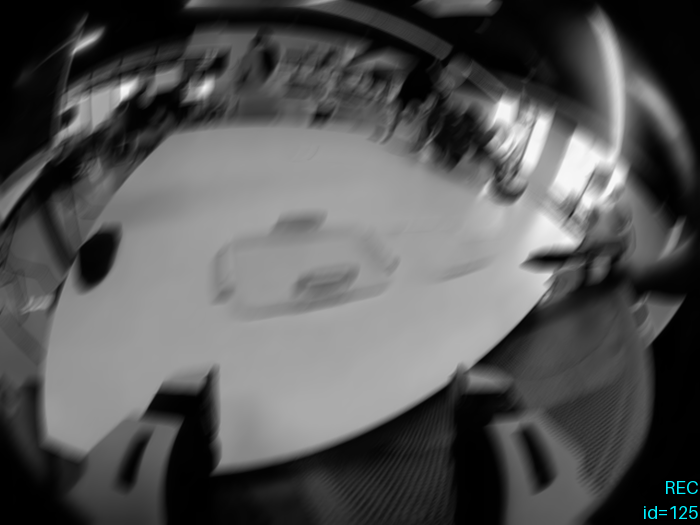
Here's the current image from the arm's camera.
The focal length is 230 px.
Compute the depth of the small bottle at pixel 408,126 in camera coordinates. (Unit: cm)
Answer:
87.6
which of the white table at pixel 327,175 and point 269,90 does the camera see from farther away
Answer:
point 269,90
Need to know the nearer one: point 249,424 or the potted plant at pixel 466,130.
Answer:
point 249,424
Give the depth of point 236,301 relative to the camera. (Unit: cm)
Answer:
20.2
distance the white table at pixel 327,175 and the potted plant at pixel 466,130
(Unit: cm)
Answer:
58.4
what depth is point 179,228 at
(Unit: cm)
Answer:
26.1
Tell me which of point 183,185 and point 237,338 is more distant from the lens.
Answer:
point 183,185
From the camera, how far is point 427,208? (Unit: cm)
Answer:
45.2
